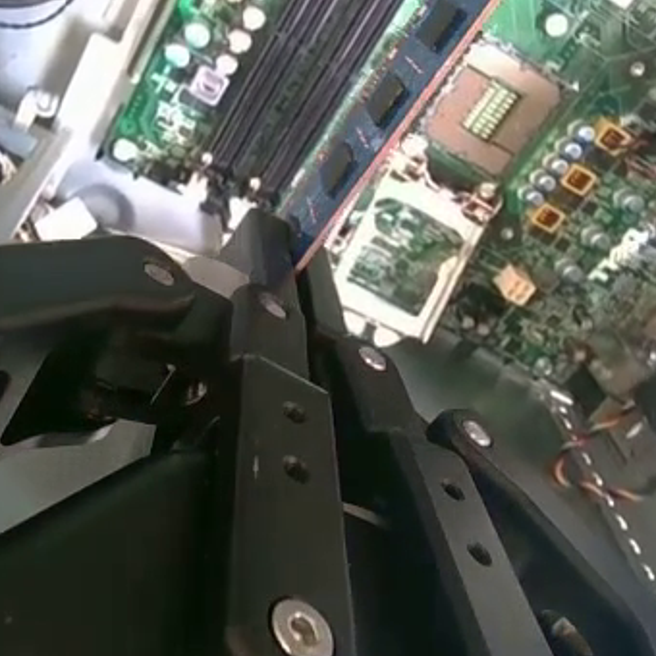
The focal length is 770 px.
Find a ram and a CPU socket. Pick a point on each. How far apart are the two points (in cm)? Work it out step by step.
Ram: pixel (444, 35), depth ≈ 13.6 cm
CPU socket: pixel (481, 112), depth ≈ 28.0 cm
Offset in the image plane ≈ 5.4 cm
Depth offset = 28.0 − 13.6 = 14.4 cm
Distance = √(offset in the image plane² + depth offset²) = √(5.4² + 14.4²) = 15.4 cm
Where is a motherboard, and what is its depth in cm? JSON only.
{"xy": [655, 76], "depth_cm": 27.3}
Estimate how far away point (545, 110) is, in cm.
27.8
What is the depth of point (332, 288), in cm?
14.1
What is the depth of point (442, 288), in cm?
30.0
